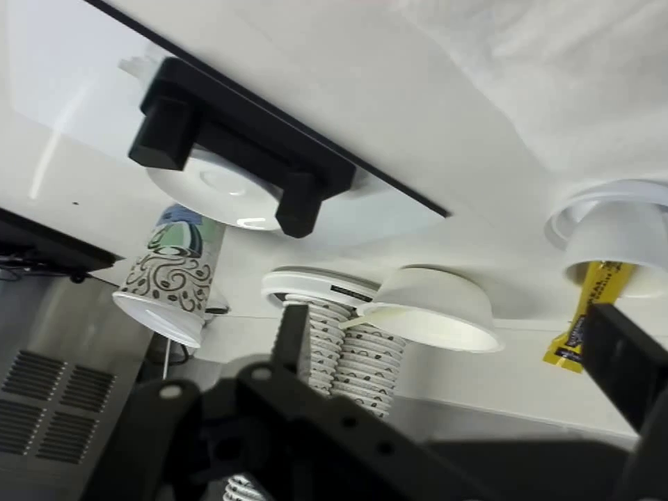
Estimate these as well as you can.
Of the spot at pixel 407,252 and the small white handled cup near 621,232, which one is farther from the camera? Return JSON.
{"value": "spot at pixel 407,252"}
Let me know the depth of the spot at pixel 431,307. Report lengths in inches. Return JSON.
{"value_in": 18.0}
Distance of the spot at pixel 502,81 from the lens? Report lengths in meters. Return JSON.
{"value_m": 0.240}
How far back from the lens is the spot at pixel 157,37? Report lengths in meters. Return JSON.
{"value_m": 0.287}
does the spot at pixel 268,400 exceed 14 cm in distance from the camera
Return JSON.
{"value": false}
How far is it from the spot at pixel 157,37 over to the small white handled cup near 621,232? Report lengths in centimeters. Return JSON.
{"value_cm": 27.6}
